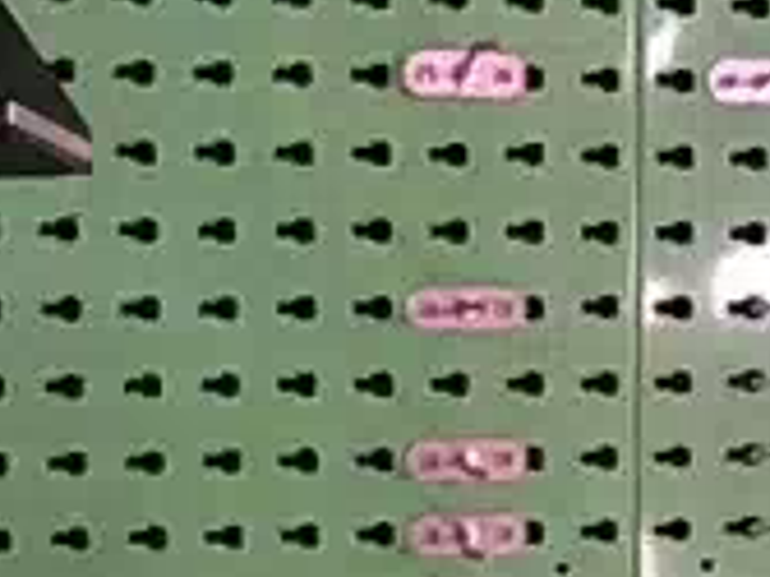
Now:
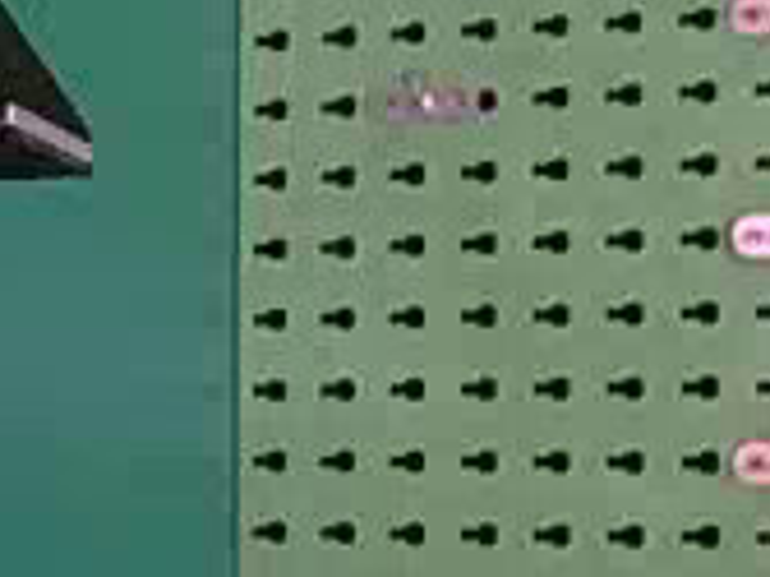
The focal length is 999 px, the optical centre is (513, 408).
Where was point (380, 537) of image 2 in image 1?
[32, 391]
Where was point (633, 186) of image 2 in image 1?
[302, 17]
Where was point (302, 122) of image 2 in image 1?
out of view
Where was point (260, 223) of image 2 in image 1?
out of view
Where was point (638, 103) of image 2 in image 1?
out of view
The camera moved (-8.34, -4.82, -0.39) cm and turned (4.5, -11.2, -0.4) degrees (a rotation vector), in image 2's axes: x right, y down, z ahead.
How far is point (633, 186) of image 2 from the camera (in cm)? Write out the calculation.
Match in image 1: (302, 17)
Lens distortion: small
Without the rotation = (302, 17) rotated by (-4.5, 11.2, 0.4) degrees = (506, 112)
Disparity in x = 506 - 633 = -127 px
Pixels from centre = 506 - 513 = -7 px
Depth = (focal length * move right - pixels from centre * move ahead) / disparity = (999 * (-8.34) - (-7) * (-0.39)) / (-127) = (-8331.66 - 2.73) / (-127) = -8334.39 / (-127) = 65.6 cm
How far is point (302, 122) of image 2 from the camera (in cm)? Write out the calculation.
Match in image 1: out of view, so can't triangulate
Depth by eye: about 67.6 cm
